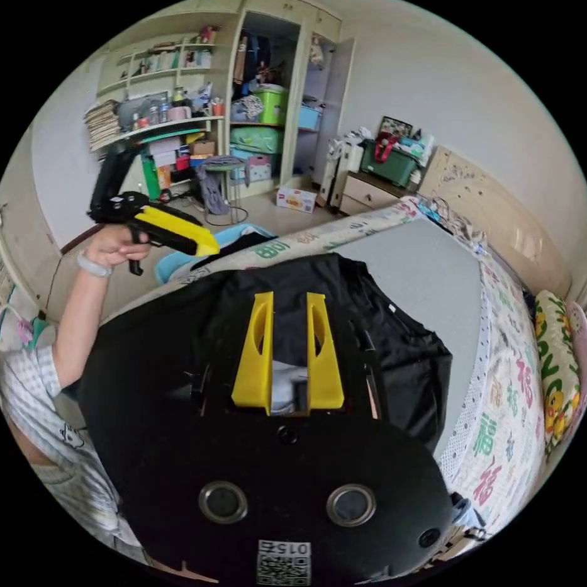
Which one's further back, the point at [388, 303] or the point at [401, 186]?

The point at [401, 186].

Verify: the point at [253, 251] has smaller depth from the camera than the point at [138, 303]. Return a boolean.

False

Is the point at [170, 187] or the point at [447, 255] the nearer one?

The point at [447, 255].

I'm wondering how far the point at [347, 306] is from the point at [388, 303].

11.0 cm.

